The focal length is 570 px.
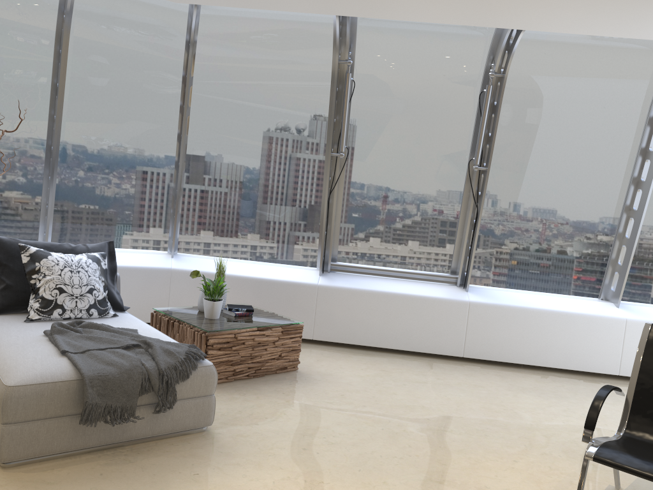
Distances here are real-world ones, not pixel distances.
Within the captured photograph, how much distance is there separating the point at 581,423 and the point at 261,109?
4.05 meters

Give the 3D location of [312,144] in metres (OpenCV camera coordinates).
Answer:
(-0.15, -1.04, 5.85)

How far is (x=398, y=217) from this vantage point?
602cm

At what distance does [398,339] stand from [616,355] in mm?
2165

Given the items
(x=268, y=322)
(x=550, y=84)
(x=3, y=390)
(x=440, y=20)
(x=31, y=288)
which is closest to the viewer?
(x=3, y=390)

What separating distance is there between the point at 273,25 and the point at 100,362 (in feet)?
11.8

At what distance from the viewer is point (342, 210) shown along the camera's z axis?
6.06 m

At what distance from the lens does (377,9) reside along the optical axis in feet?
13.6

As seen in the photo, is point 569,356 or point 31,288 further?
point 569,356

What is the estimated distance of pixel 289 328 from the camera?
4.74 m

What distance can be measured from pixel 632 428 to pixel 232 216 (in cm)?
436

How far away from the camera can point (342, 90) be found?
560 cm

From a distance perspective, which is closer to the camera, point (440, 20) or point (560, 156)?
point (440, 20)

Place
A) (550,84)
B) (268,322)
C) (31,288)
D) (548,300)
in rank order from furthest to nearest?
(548,300) > (550,84) > (268,322) > (31,288)

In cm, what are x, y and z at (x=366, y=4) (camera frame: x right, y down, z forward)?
(29, -173, 408)

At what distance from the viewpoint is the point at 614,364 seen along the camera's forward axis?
563cm

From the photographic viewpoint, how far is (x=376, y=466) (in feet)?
10.4

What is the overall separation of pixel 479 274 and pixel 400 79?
224 cm

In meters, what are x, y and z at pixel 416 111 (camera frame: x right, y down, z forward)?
(0.90, -1.33, 5.64)

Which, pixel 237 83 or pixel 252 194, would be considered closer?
pixel 237 83

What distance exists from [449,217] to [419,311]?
3.43 ft

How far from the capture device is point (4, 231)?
5588 mm

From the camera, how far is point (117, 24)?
5.24 m
